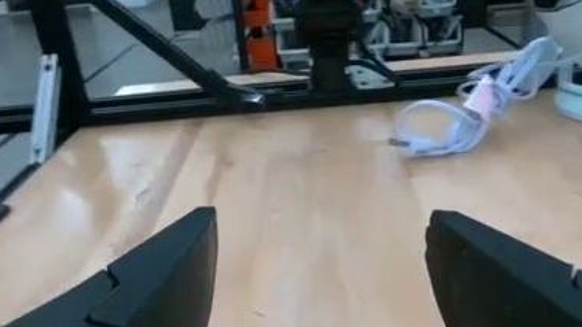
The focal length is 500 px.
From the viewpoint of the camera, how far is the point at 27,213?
0.49m

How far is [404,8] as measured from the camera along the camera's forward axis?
2.12 m

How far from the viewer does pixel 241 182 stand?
49.8 cm

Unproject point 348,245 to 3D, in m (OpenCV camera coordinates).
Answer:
(0.044, 0.063, 0.392)

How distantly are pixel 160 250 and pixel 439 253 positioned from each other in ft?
0.17

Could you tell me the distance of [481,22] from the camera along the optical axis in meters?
2.17

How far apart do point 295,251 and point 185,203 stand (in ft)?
0.44

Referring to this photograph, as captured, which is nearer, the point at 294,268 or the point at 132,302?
the point at 132,302

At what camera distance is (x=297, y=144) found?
0.56 meters

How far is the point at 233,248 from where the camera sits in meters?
0.40

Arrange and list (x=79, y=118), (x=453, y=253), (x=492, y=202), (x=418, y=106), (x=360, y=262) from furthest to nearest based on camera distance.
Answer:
(x=79, y=118)
(x=418, y=106)
(x=492, y=202)
(x=360, y=262)
(x=453, y=253)

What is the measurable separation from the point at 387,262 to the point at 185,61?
398 millimetres

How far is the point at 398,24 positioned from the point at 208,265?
2182 millimetres

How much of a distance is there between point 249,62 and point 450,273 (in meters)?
2.66

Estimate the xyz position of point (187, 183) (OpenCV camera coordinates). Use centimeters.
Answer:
(-10.5, 2.0, 50.6)

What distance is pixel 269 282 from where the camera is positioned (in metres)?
0.36

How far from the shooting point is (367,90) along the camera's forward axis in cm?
64.4

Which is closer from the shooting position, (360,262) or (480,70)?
(360,262)

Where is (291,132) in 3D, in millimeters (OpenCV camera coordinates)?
(-1, -37, 592)

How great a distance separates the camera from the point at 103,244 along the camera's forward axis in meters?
0.42

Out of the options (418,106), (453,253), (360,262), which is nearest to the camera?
(453,253)

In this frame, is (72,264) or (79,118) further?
(79,118)

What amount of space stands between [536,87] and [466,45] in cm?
170.7
